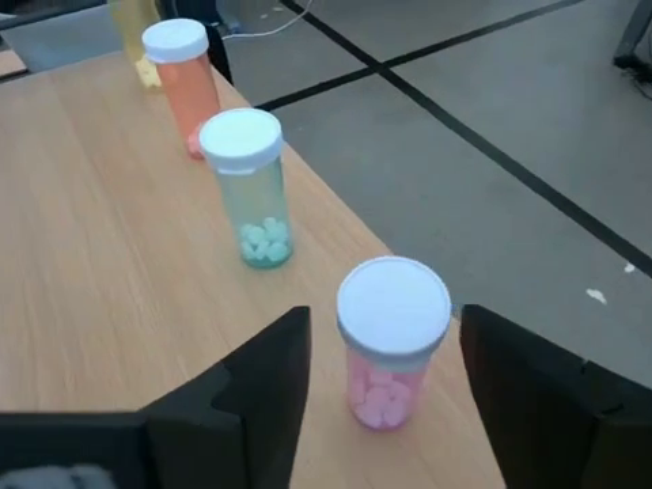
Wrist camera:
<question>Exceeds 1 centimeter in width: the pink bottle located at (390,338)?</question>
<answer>yes</answer>
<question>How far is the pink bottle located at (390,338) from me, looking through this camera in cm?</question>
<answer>9.5</answer>
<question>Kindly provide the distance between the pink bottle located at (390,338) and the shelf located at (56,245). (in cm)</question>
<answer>17.2</answer>
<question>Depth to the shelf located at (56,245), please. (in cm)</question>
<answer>19.5</answer>
